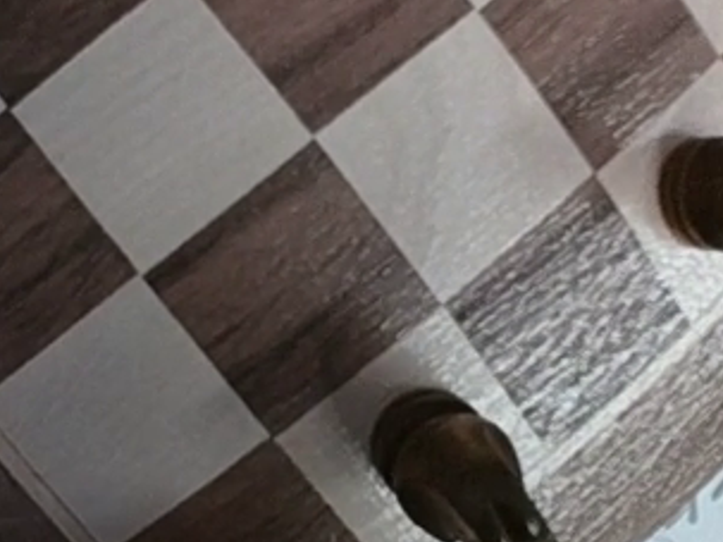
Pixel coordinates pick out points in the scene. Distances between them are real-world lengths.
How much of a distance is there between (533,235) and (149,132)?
5.7 cm

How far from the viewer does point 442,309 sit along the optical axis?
117 millimetres

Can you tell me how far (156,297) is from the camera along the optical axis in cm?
10.9

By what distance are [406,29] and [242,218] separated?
3.5 centimetres

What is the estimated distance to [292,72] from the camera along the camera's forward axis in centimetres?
11.0

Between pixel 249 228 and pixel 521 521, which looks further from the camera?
pixel 249 228

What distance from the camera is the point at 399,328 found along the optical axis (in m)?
0.12

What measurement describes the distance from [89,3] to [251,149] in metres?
0.03

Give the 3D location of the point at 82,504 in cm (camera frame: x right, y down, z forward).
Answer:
(-4.0, 3.5, 11.0)

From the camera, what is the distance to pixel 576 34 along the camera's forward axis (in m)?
0.12

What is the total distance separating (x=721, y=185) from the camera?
0.358 ft

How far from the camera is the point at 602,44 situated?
0.12 meters

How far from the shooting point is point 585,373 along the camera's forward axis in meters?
0.12

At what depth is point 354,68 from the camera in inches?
4.38

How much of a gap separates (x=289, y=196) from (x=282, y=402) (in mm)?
29

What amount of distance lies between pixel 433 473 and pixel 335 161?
0.148ft

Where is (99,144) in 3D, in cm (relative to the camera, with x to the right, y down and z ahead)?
(-3.6, -1.7, 10.6)

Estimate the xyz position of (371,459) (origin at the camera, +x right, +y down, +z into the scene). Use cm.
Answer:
(0.2, 2.7, 11.7)

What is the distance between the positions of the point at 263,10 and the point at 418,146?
2.9 cm

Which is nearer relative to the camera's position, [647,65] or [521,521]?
[521,521]
